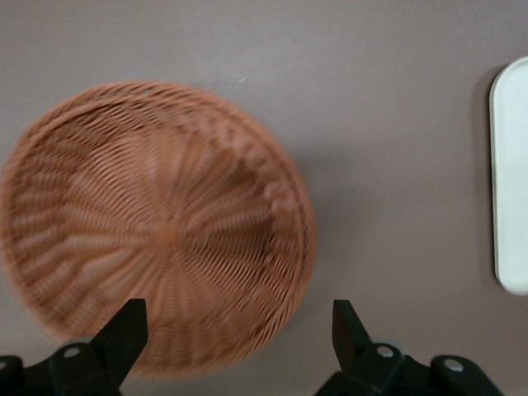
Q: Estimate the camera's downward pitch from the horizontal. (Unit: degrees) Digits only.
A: 76
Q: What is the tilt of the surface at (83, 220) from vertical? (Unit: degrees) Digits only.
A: 89
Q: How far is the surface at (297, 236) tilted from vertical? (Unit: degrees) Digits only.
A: 35
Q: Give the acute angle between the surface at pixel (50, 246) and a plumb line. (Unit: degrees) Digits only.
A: 39
